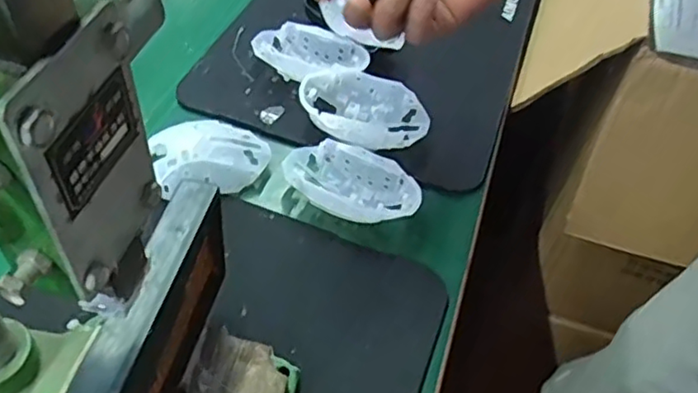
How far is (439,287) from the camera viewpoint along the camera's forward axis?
1.589 feet

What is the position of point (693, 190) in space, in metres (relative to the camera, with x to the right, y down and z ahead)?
(0.329, -0.006, 0.603)

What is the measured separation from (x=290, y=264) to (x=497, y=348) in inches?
24.31

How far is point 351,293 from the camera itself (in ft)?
1.534

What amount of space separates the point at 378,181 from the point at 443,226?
6.6 cm

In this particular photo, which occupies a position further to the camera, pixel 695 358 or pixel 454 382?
pixel 454 382

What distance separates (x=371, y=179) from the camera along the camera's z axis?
20.80 inches

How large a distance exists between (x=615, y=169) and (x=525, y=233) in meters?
0.281

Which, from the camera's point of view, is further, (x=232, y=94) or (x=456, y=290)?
(x=232, y=94)

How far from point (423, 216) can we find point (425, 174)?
0.045 meters

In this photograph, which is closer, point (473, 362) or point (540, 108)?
point (540, 108)

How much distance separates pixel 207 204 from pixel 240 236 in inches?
5.67

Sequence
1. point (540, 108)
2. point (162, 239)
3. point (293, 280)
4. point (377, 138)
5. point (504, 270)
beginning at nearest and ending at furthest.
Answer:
point (162, 239) < point (293, 280) < point (377, 138) < point (540, 108) < point (504, 270)

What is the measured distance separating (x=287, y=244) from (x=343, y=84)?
0.172 m

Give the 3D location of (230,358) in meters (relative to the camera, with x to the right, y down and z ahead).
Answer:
(-0.073, 0.100, 0.390)

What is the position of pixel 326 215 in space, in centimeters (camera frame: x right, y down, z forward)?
(-1.9, 1.6, 51.7)

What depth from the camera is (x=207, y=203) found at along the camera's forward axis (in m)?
0.347

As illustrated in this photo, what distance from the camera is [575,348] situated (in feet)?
2.847

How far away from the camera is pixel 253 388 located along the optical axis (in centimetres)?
37.8

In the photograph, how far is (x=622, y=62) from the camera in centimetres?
60.1

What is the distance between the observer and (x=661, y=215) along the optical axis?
62.4 centimetres

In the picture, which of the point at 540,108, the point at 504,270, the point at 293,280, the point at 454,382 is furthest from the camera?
the point at 454,382

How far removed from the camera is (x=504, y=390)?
101.6 cm
